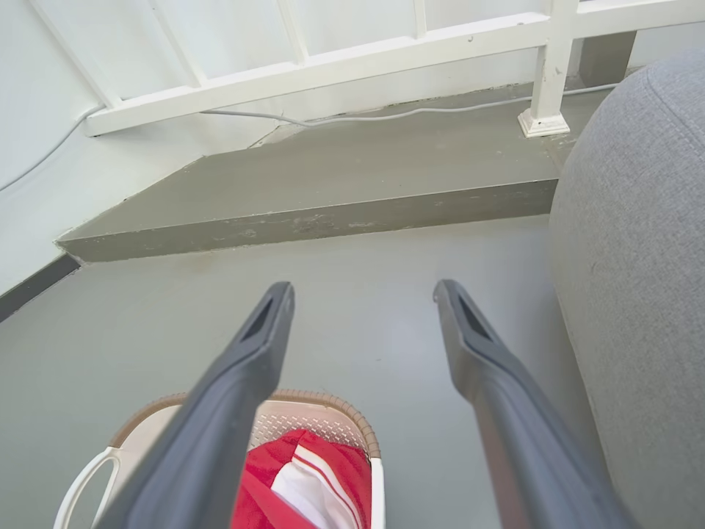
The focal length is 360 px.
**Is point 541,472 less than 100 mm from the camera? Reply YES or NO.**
YES

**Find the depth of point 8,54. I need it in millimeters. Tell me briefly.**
From the lens, point 8,54 is about 578 mm away.

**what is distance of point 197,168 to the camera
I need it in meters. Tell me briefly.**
The camera sees point 197,168 at a depth of 0.854 m.

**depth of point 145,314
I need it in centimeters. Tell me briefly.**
Looking through the camera, point 145,314 is about 68.1 cm away.

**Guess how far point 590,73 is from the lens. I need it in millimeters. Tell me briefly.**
Along the camera's viewing axis, point 590,73 is 725 mm out.

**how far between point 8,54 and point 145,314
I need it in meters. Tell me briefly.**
Taking depth into account, point 8,54 and point 145,314 are 0.508 m apart.

